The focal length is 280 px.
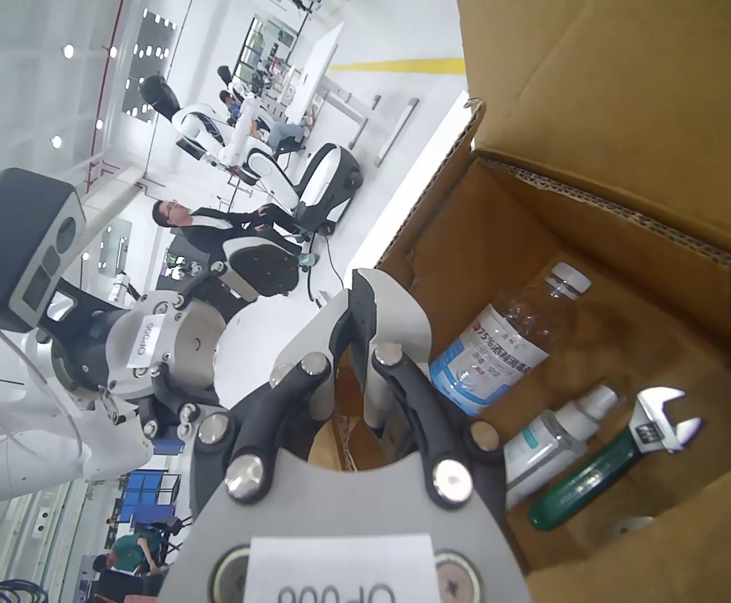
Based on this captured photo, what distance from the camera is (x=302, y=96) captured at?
172.5 cm

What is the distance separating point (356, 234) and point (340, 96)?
0.88 meters

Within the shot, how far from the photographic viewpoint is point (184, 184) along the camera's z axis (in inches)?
249.30

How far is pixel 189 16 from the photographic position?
4.53 m

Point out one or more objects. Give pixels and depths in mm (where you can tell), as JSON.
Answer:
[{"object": "clear bottle", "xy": [503, 348]}, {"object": "wrench", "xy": [606, 463], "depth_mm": 189}, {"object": "small spray bottle", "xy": [549, 441], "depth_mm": 209}]

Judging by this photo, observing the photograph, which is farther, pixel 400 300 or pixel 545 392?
pixel 545 392

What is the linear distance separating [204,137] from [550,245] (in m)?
1.91

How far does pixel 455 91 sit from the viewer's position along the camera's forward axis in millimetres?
1507

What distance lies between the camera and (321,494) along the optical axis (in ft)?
0.18

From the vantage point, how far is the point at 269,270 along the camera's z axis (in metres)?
0.20

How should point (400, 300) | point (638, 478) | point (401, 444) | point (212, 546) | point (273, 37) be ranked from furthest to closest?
point (273, 37)
point (638, 478)
point (400, 300)
point (401, 444)
point (212, 546)

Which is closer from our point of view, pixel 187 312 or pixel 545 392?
pixel 187 312

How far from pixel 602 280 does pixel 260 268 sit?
294mm

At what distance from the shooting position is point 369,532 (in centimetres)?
5.0

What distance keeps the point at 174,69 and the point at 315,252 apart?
5.58 m

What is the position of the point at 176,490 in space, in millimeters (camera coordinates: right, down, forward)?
(-2960, 3287, 4303)

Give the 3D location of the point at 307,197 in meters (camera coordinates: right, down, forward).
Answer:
(-0.369, -0.709, 2.055)

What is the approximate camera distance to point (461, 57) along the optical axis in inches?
60.69
